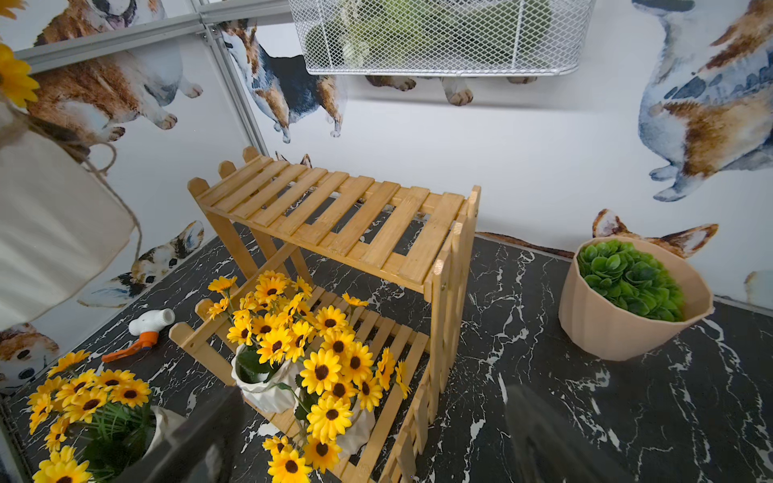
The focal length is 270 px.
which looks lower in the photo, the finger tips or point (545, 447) Point (545, 447).
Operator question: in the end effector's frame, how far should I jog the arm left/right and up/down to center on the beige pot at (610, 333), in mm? 299 millimetres right, 161 millimetres down.
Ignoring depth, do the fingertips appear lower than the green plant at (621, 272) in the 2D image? Yes.
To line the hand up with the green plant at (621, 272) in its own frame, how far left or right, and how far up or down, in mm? 318 millimetres right, 99 millimetres down.
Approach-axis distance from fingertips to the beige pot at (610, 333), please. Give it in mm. 202 millimetres.
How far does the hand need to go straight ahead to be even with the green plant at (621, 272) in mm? 239 millimetres.
